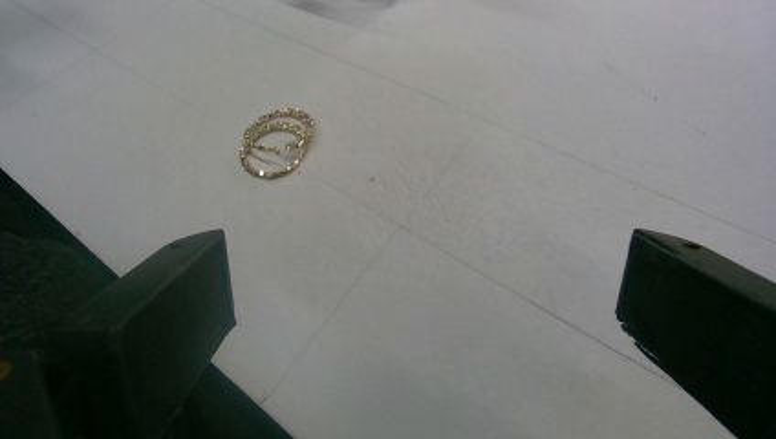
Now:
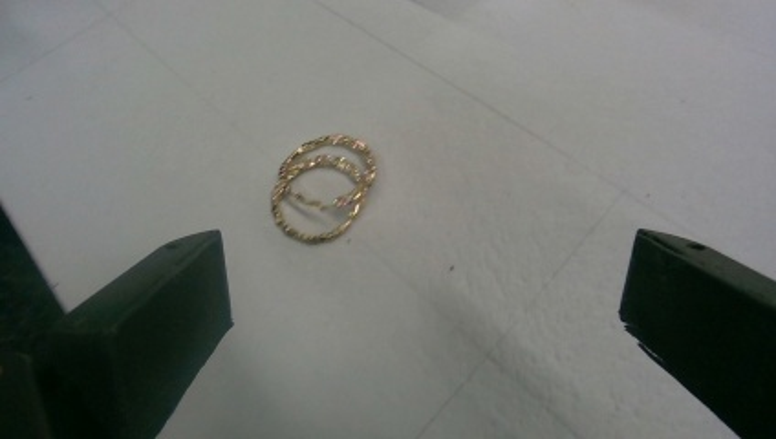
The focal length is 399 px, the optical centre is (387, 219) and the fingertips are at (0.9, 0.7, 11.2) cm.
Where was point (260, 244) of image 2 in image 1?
[234, 185]
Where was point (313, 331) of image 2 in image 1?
[279, 232]
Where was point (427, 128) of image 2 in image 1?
[348, 98]
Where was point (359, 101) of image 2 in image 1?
[298, 86]
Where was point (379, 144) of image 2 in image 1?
[315, 112]
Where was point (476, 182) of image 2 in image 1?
[385, 126]
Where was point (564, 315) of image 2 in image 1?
[449, 195]
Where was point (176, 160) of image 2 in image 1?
[163, 141]
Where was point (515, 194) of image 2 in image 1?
[412, 130]
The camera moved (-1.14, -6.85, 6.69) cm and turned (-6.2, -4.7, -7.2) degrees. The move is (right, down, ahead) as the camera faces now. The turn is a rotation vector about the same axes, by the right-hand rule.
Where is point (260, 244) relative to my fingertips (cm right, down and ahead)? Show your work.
Same point in image 1: (234, 185)
Lens distortion: small
Without the rotation = (234, 185) rotated by (6.2, 4.7, 7.2) degrees = (276, 126)
Shift in y = 126 − 244 = -118 px
Pixels from centre = 126 − 219 = -93 px
Depth = (focal length × move down − pixels from centre × move ahead) ÷ shift = (399 × (-6.85) − (-93) × 6.69) ÷ (-118) = (-2733.15 − (-622.17)) ÷ (-118) = -2110.98 ÷ (-118) = 17.9 cm
Right of the camera = (x − centre x) × depth ÷ focal length = (260 − 387) × 17.9 ÷ 399 = -5.7 cm
Down from the camera = (y − centre y) × depth ÷ focal length = (244 − 219) × 17.9 ÷ 399 = 1.1 cm
From the fingertips = (right, down, depth) − fingertips = (-5.7, 1.1, 17.9) − (0.9, 0.7, 11.2) = (-6.6, 0.4, 6.7) cm
Is that point where the fingertips would close? no
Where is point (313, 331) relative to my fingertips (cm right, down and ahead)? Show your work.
Same point in image 1: (279, 232)
Lens distortion: small
Without the rotation = (279, 232) rotated by (6.2, 4.7, 7.2) degrees = (315, 178)
Shift in y = 178 − 331 = -153 px
Pixels from centre = 178 − 219 = -41 px
Depth = (focal length × move down − pixels from centre × move ahead) ÷ shift = (399 × (-6.85) − (-41) × 6.69) ÷ (-153) = (-2733.15 − (-274.29)) ÷ (-153) = -2458.86 ÷ (-153) = 16.1 cm
Right of the camera = (x − centre x) × depth ÷ focal length = (313 − 387) × 16.1 ÷ 399 = -3.0 cm
Down from the camera = (y − centre y) × depth ÷ focal length = (331 − 219) × 16.1 ÷ 399 = 4.5 cm
From the fingertips = (right, down, depth) − fingertips = (-3.0, 4.5, 16.1) − (0.9, 0.7, 11.2) = (-3.9, 3.8, 4.9) cm
Is that point where the fingertips would close? no
